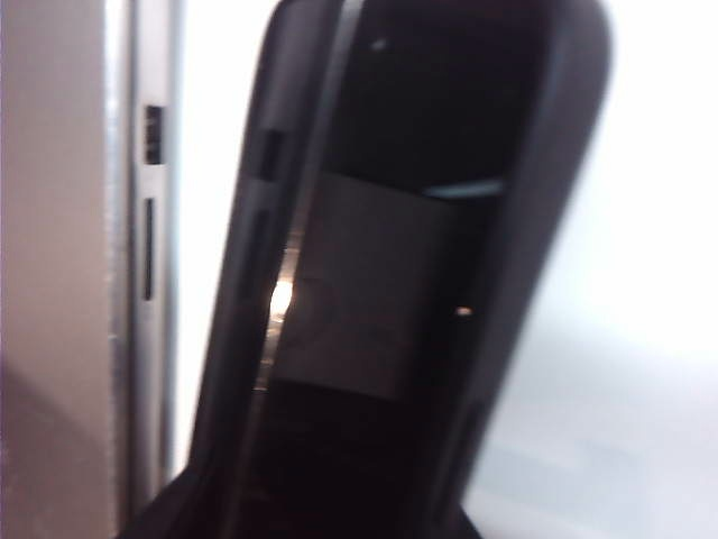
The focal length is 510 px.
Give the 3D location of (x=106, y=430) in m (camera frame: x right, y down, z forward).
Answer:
(-0.069, 0.043, 0.136)

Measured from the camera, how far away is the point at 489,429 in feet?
0.35

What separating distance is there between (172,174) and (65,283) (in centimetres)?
4.4

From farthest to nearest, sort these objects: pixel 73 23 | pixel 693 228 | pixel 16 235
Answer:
pixel 16 235, pixel 73 23, pixel 693 228

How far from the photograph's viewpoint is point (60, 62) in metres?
0.12

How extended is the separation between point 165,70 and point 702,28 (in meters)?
0.10

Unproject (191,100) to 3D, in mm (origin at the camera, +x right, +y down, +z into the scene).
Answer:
(-41, -40, 121)

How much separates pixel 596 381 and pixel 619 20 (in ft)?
0.21

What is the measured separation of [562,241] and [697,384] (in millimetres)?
33

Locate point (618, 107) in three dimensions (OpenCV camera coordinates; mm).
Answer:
(43, -27, 87)

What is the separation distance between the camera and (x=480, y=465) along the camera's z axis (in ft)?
0.36

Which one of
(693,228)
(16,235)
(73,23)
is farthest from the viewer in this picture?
(16,235)

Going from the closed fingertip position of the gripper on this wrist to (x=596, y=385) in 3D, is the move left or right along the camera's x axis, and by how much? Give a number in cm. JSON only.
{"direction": "right", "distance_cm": 5.2}

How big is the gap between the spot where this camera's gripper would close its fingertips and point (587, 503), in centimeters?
5.4

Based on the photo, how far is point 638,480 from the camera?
0.10 metres

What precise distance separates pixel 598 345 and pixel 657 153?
0.04 metres

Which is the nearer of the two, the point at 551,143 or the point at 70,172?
the point at 551,143

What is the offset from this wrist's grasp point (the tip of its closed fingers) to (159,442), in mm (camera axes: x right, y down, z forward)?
(-45, 9, 39)

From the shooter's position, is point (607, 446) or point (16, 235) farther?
point (16, 235)

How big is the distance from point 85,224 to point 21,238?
29mm

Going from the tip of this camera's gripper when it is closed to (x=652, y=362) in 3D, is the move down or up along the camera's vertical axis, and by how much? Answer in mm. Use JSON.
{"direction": "up", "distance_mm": 20}

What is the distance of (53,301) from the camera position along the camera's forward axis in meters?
0.14

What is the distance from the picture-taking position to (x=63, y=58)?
121 mm

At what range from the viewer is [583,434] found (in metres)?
0.10

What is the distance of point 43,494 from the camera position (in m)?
0.16

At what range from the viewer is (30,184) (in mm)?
135

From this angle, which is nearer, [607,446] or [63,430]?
[607,446]
